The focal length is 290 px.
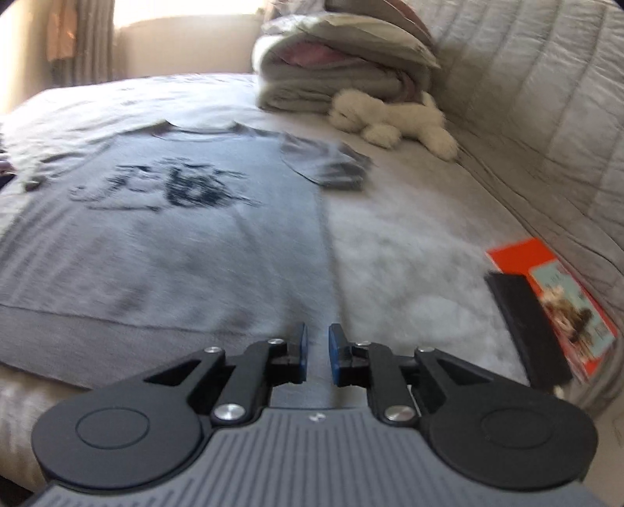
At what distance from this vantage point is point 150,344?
17.9cm

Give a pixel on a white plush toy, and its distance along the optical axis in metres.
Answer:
(390, 116), 0.602 metres

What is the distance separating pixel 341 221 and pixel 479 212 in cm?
26.4

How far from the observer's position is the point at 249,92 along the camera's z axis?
91.8cm

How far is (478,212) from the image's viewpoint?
1.420 feet

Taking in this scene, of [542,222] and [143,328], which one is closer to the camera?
[143,328]

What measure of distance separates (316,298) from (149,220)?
20.0 centimetres

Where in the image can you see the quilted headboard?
[546,97]

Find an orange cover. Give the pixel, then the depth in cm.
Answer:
(562, 296), 28.1 cm

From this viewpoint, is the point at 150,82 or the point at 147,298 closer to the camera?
the point at 147,298

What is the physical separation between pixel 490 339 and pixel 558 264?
23.8cm

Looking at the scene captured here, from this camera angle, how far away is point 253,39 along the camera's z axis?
1.867 metres

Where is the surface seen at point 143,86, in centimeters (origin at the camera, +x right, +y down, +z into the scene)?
(-78.0, -78.6, 97.0)

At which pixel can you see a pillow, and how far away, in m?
[343, 58], 0.667 m

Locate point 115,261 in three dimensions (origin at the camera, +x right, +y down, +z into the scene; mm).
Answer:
(-188, 2, 227)

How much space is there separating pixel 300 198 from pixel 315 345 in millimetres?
216

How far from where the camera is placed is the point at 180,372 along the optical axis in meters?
0.074

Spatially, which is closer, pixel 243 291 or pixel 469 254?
pixel 243 291

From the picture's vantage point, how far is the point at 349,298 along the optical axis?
0.251 metres

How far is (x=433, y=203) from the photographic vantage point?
424 mm

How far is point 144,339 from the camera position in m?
0.181
